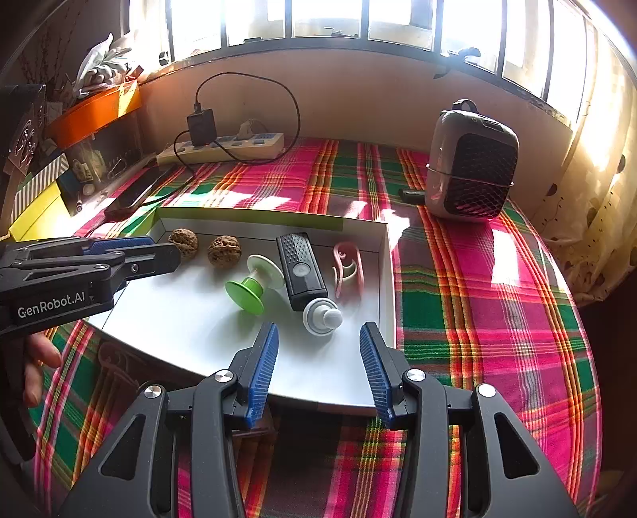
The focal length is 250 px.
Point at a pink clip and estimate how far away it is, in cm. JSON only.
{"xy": [348, 265], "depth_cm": 19.9}
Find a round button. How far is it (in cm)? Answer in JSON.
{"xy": [301, 268], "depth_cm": 17.9}
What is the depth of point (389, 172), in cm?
34.9
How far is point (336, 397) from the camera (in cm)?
13.8
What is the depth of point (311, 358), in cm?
15.6
